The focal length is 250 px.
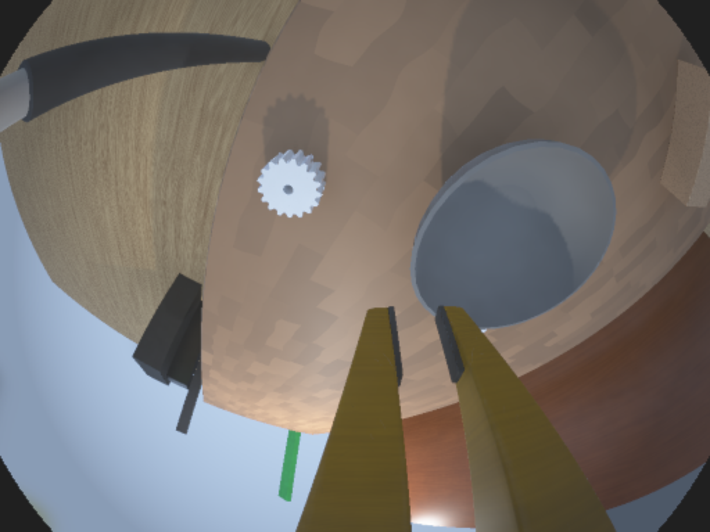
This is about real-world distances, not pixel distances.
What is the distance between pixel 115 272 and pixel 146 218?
114.6 cm

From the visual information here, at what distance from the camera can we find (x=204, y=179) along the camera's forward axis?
1016 mm

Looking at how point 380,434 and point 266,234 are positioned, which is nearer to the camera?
point 380,434

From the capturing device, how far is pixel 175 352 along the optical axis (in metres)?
1.370

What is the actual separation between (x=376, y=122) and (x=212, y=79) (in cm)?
103.5

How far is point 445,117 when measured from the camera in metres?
0.130

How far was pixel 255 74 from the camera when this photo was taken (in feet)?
2.274

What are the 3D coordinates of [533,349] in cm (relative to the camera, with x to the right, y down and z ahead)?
(29.8, 14.0, 32.9)

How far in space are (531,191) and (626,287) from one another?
29.2 cm

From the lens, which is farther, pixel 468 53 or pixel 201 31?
pixel 201 31

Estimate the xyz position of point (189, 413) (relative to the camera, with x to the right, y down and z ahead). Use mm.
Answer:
(-1188, 1059, 1298)

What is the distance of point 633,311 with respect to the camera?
332 mm

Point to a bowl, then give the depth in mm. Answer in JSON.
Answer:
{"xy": [513, 233], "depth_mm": 179}

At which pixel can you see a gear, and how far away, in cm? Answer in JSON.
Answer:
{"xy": [294, 178], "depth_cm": 14.9}

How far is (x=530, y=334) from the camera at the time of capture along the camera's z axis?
11.60 inches

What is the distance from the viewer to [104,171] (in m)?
0.930

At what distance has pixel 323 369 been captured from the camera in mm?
398

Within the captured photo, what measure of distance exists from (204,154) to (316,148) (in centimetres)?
110.8

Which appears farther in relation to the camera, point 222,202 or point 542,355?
point 542,355
